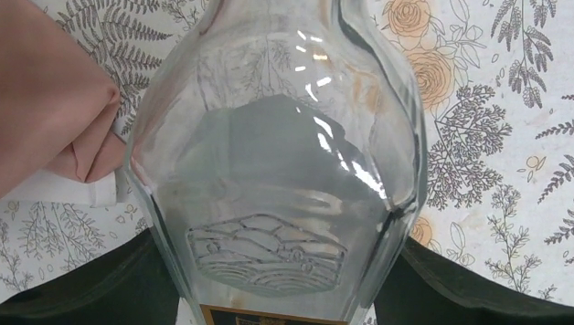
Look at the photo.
What's the camera depth reading for the point at 416,289?
A: 15.9 centimetres
B: 53.3 centimetres
C: 29.1 centimetres
D: 8.7 centimetres
-> D
What's the camera depth reading for the point at 300,290?
A: 18.2 centimetres
B: 10.1 centimetres
-> B
What's the camera depth reading for the point at 48,77?
A: 48.0 centimetres
B: 92.8 centimetres
C: 24.9 centimetres
-> C
